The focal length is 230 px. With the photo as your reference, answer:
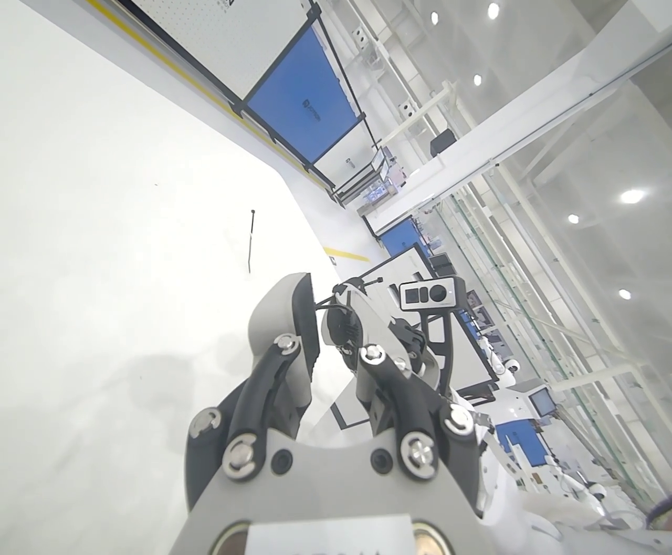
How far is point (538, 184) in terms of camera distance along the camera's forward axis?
329.8cm

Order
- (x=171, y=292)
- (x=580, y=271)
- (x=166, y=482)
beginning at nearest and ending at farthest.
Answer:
(x=166, y=482), (x=171, y=292), (x=580, y=271)

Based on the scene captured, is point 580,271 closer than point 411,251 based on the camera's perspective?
No

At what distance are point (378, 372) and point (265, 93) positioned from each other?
2.226m

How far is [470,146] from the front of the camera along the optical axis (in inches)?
96.12

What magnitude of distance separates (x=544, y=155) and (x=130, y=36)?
4081mm

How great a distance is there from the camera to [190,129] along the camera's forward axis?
39.2cm

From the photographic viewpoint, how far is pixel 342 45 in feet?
11.857

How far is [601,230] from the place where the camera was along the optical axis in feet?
9.202

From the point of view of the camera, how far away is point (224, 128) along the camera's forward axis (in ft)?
4.998

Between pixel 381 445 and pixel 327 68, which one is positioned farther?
pixel 327 68

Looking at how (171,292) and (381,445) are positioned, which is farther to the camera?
(171,292)

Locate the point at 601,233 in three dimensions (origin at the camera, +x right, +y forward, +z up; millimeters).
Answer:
(3296, 2823, 569)

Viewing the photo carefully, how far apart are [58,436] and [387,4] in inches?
225.38

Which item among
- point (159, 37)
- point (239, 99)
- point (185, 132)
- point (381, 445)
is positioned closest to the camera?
point (381, 445)

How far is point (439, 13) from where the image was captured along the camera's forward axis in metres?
3.245

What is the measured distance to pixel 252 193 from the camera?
1.548ft

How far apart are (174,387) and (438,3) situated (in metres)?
5.140

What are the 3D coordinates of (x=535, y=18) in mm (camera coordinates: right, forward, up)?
(2045, 2313, 2593)

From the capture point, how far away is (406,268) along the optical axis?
966mm

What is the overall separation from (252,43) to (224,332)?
6.407 ft

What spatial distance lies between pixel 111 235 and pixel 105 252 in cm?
2.0

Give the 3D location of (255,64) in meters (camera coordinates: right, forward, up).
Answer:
(-0.483, 1.547, 1.424)
